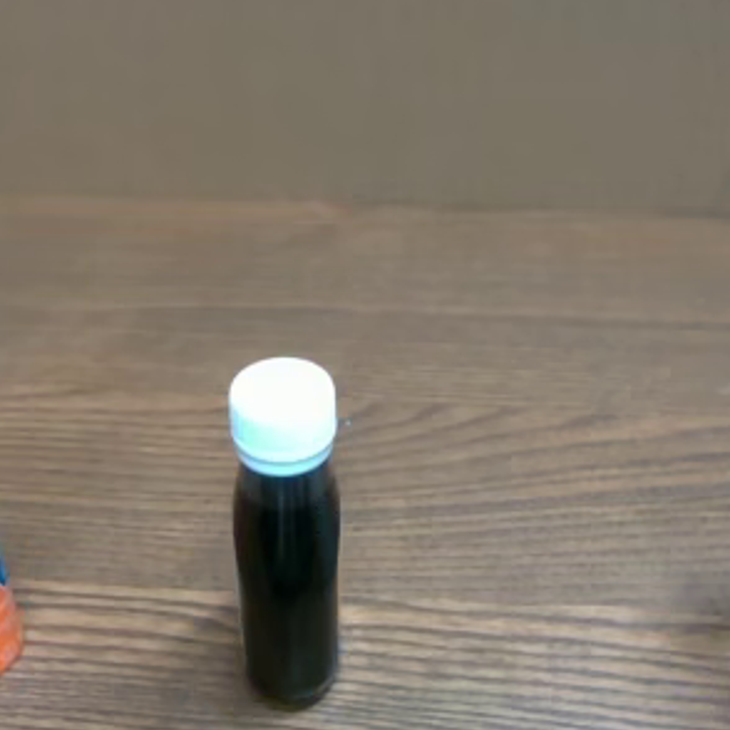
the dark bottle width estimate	2.9 cm
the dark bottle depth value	22.2 cm
